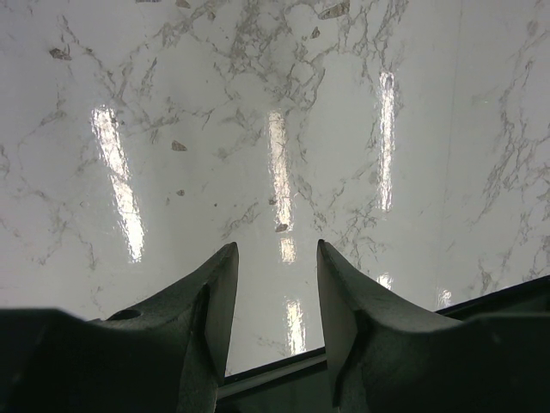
**Question:** Quick one: depth of the spot at (193, 329)?
[1] 7.3 cm
[2] 15.7 cm
[3] 23.0 cm
[4] 10.7 cm
**Answer:** 1

**Question:** What's the range from the camera to the spot at (473, 58)?
[1] 40.5 cm
[2] 28.8 cm
**Answer:** 2

**Question:** Check which of the spot at (147, 106) and the spot at (294, 138) is farther from the camera.
[1] the spot at (147, 106)
[2] the spot at (294, 138)
**Answer:** 2

**Question:** Work out how far the spot at (489, 121) is from the camera's viewpoint.
[1] 31.5 cm
[2] 59.1 cm
**Answer:** 1

**Question:** How far is the spot at (116, 13) from me, looking through this camera?
[1] 197.7 cm
[2] 20.1 cm
[3] 92.3 cm
[4] 43.1 cm
**Answer:** 2

**Question:** What's the camera depth reading for the spot at (261, 188)?
[1] 26.5 cm
[2] 13.9 cm
[3] 7.3 cm
[4] 50.7 cm
**Answer:** 1

